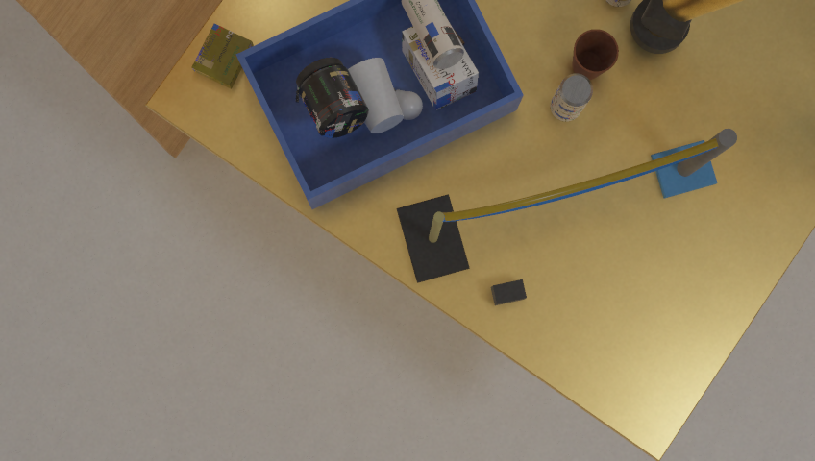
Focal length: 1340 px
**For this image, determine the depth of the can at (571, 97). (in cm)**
210

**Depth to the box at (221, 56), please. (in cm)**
221

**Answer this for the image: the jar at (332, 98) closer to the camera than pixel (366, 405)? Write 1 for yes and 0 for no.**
1

